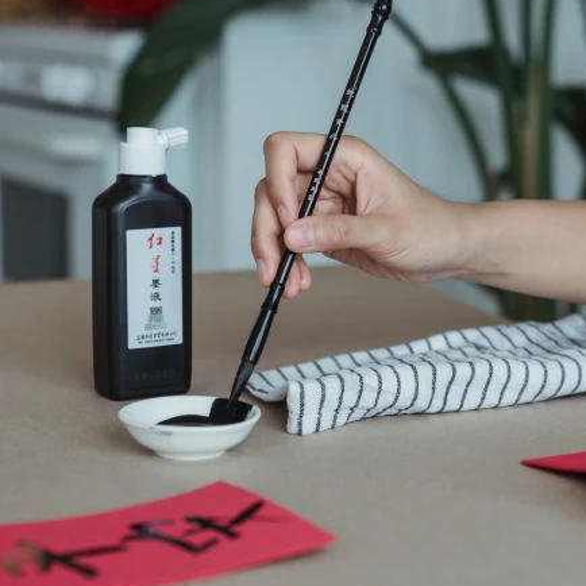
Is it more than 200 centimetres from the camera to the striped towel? No
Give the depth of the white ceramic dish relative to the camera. It's roughly 98.3 centimetres from the lens.
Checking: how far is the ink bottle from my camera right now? I'd estimate 107.7 centimetres.
